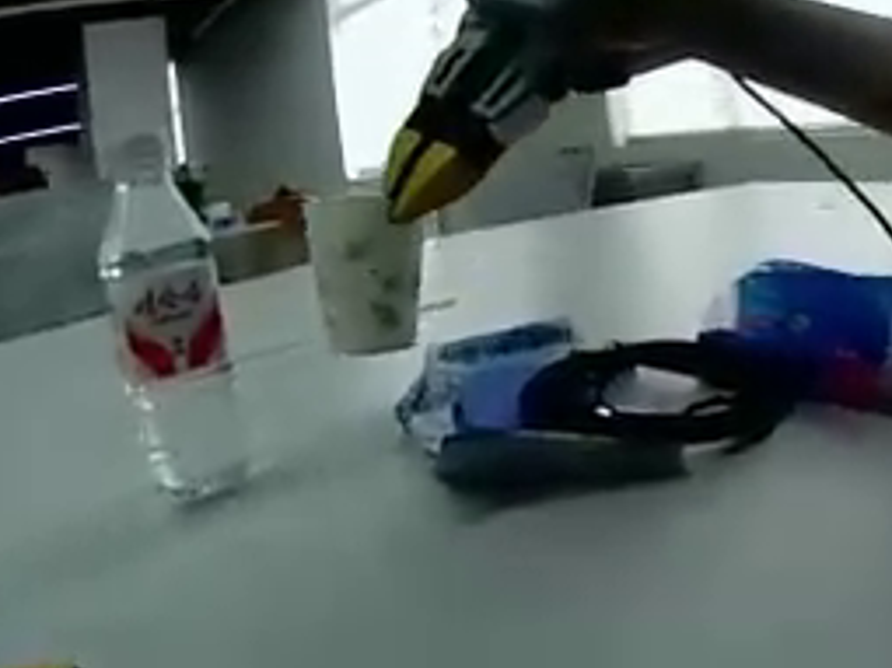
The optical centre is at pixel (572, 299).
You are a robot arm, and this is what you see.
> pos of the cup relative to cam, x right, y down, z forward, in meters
(-0.094, -0.029, 0.388)
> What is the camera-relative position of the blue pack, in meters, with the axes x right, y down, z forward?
(0.156, 0.005, 0.370)
